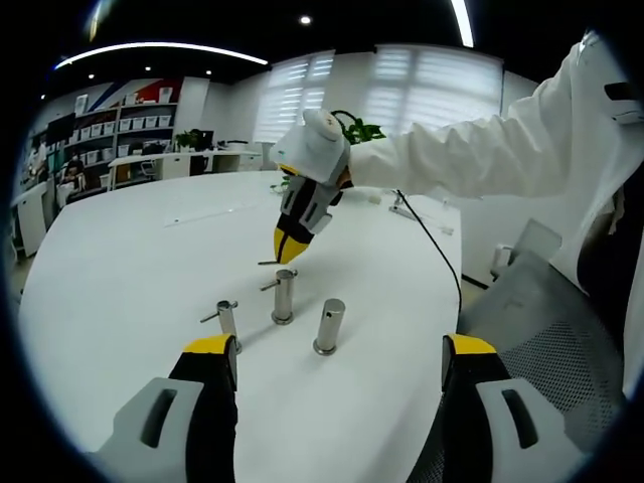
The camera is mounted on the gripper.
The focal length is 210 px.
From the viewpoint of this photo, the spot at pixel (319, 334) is 7.9 in away.
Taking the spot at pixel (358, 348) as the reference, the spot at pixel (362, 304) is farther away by 3.0 in.
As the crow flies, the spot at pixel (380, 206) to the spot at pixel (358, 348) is 30.1 in.
